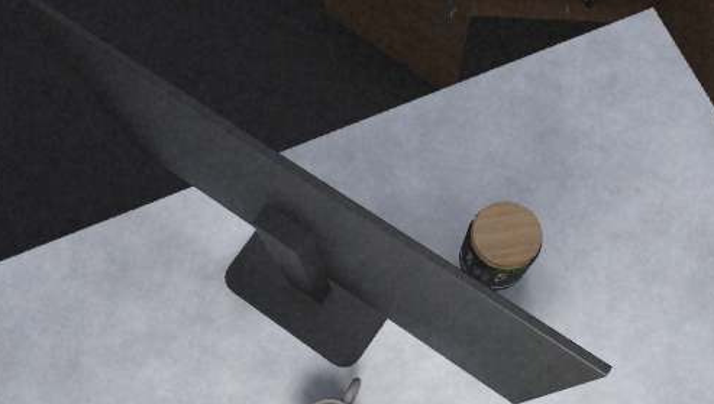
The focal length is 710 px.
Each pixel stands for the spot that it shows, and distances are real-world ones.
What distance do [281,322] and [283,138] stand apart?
0.97 meters

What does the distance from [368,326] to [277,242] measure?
0.898ft

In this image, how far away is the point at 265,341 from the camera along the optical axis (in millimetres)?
939

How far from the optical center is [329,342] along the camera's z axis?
3.035ft

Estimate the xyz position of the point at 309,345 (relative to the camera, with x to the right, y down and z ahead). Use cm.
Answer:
(-6.4, 19.0, 92.5)

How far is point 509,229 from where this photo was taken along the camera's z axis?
848 millimetres

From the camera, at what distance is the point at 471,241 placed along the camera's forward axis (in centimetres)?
85.5

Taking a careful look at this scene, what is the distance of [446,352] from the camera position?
0.81m

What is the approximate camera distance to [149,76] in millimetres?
577

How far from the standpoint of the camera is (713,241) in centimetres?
96.0

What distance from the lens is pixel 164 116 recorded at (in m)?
0.66

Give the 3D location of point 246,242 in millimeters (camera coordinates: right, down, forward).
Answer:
(-154, 57, 976)

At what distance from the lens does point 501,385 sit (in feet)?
2.53

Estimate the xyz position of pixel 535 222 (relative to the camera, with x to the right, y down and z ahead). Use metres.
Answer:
(0.208, 0.025, 0.849)
